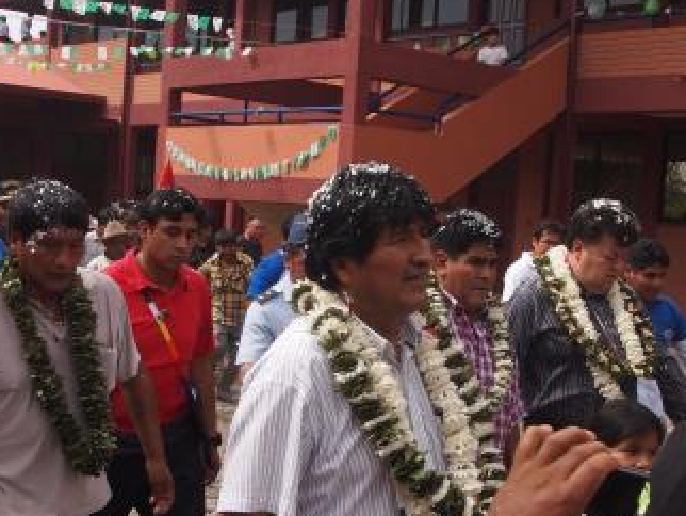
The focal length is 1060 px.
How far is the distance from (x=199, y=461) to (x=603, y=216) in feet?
6.44

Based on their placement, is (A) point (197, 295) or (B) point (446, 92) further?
(B) point (446, 92)

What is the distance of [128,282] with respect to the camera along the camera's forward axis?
14.8 ft

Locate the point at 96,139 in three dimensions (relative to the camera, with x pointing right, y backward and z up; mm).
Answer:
(-5774, -24955, 2774)

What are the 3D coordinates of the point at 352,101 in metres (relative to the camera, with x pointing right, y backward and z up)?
(0.12, -13.21, 1.95)

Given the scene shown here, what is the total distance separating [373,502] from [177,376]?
2.23 meters

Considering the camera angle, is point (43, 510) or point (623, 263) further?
point (623, 263)

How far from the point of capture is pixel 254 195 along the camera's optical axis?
14.8 metres

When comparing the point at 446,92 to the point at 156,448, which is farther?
the point at 446,92

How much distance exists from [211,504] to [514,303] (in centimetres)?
301

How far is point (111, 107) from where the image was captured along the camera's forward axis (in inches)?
875

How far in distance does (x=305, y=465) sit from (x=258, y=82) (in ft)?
42.8

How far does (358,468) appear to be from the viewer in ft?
7.66

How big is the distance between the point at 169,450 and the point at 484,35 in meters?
12.7

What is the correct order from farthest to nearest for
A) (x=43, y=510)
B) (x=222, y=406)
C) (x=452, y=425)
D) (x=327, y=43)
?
(x=327, y=43)
(x=222, y=406)
(x=43, y=510)
(x=452, y=425)

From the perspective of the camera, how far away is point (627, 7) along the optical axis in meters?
15.7

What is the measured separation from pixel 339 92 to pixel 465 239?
48.0ft

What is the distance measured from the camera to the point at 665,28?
14528 millimetres

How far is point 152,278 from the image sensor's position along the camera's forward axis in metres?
4.54

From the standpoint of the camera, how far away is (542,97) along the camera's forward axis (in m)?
15.1

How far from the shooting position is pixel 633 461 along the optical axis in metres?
3.23

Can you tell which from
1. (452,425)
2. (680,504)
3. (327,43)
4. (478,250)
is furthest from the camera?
(327,43)

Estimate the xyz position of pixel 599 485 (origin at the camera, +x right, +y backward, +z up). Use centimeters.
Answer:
(33, -136, -29)
